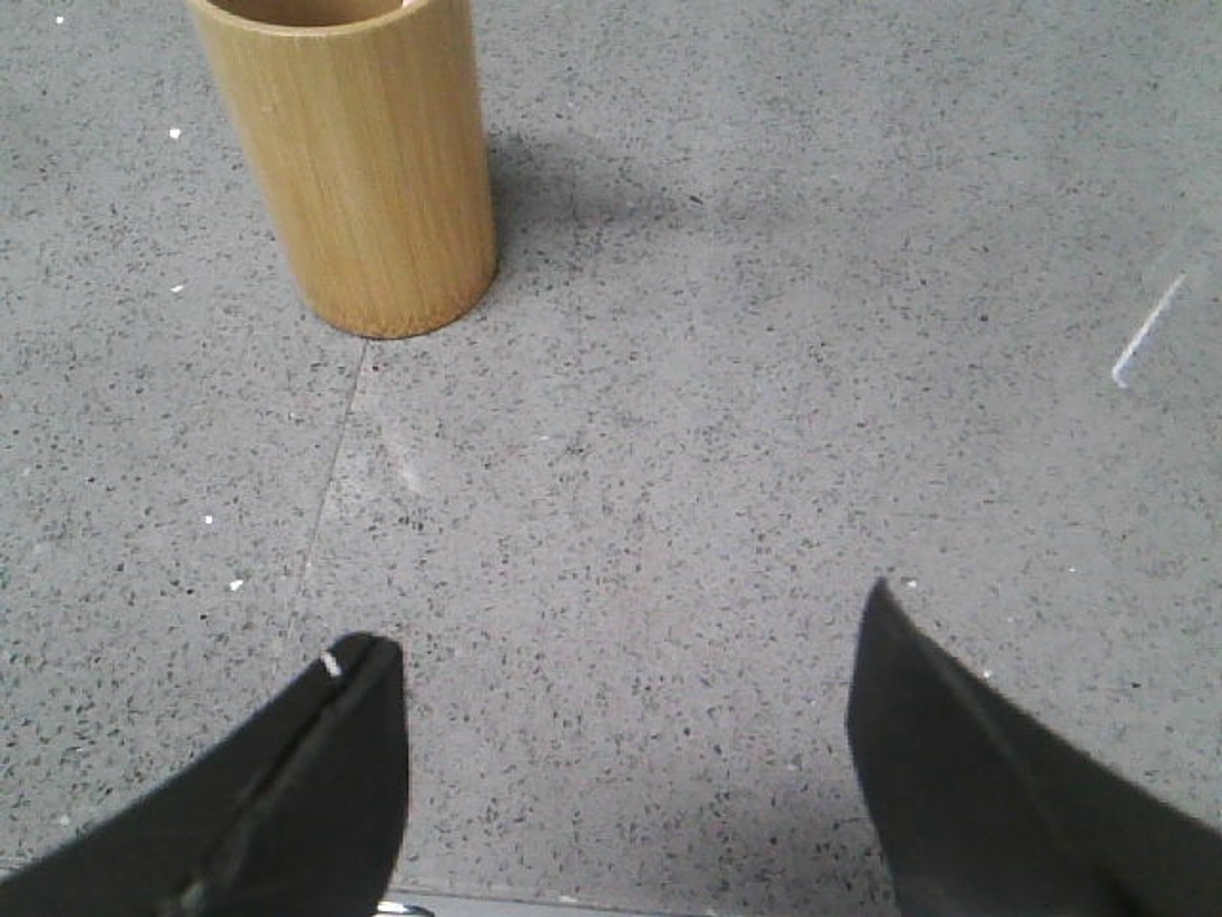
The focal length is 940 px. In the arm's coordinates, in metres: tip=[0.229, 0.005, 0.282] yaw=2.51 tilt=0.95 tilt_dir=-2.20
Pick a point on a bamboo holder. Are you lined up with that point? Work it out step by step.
Bamboo holder: at (350, 94)
Where the gripper would land if lowered vertically: (639, 902)
Offset right in the picture ≈ -0.074 m
Offset up in the picture ≈ 0.190 m
Picture right, in the arm's axes = (cos(yaw), sin(yaw)) = (cos(2.51), sin(2.51)) = (-0.807, 0.590)
Picture up, in the arm's axes = (-sin(yaw), cos(yaw)) = (-0.590, -0.807)
Move = offset right × picture right + offset up × picture up = -0.074 × (-0.807, 0.590) + 0.190 × (-0.590, -0.807) = (-0.052, -0.197) m
Target = tip + move = (0.229, 0.005) + (-0.052, -0.197) = (0.177, -0.192) m
Distance to move = √((-0.052)² + (-0.197)²) = 0.204 m
Lined up (within 0.02 m)? 0.204 ≥ 0.02, so no
